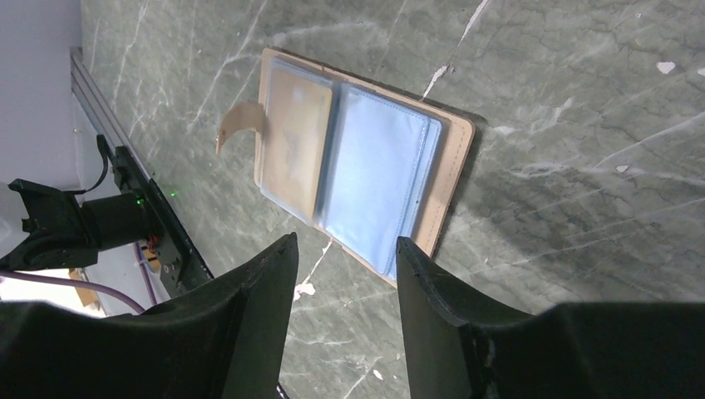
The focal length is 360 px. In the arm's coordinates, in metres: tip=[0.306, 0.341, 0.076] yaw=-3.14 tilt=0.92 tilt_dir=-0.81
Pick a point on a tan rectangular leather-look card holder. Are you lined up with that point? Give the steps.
Tan rectangular leather-look card holder: pixel (459, 128)
Where the gripper would land, going straight down: (413, 216)
Offset right in the picture ≈ 0.019 m
Offset up in the picture ≈ 0.045 m
Picture right, in the arm's axes = (cos(yaw), sin(yaw)) = (cos(-3.14), sin(-3.14)) = (-1.000, -0.002)
Picture up, in the arm's axes = (-sin(yaw), cos(yaw)) = (0.002, -1.000)
Move = offset right · picture right + offset up · picture up = 0.019 · (-1.000, -0.002) + 0.045 · (0.002, -1.000) = (-0.019, -0.045) m
New position = tip + move = (0.306, 0.341) + (-0.019, -0.045) = (0.287, 0.296) m
Distance to move = √((-0.019)² + (-0.045)²) = 0.049 m
Lined up (within 0.02 m)? 0.049 ≥ 0.02, so no
